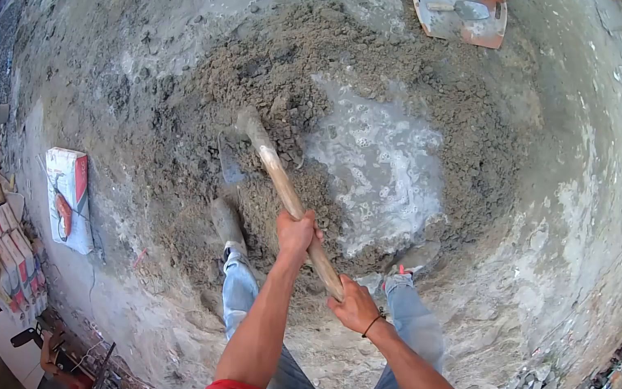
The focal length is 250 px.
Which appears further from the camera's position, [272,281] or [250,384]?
[272,281]

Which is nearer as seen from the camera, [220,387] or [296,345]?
[220,387]

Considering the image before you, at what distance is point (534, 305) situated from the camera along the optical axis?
1098 mm

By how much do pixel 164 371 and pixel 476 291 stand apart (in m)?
2.049

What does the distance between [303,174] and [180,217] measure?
60.9cm

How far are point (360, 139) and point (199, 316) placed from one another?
117.4cm

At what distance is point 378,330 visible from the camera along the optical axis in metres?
0.364

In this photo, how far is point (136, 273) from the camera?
1129 mm

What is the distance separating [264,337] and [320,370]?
1.213m

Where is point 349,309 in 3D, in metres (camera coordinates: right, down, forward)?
(0.067, 0.200, 0.404)

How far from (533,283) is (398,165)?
132.1cm

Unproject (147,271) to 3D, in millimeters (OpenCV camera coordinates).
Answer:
(-863, 379, 1070)

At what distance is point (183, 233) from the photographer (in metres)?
1.009

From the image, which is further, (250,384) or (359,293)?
(359,293)

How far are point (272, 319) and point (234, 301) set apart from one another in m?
0.357

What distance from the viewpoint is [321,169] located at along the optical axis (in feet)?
2.635

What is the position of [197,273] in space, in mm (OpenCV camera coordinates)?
(-533, 356, 1047)

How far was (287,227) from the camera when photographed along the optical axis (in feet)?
1.594

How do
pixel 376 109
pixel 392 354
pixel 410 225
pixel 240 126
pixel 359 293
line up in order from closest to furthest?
pixel 392 354, pixel 359 293, pixel 240 126, pixel 376 109, pixel 410 225

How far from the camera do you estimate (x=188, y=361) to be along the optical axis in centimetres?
120.3

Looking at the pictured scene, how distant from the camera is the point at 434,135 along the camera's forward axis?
2.524ft

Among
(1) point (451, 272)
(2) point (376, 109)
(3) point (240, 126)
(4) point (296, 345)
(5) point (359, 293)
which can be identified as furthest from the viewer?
(4) point (296, 345)

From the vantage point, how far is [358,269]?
3.136ft
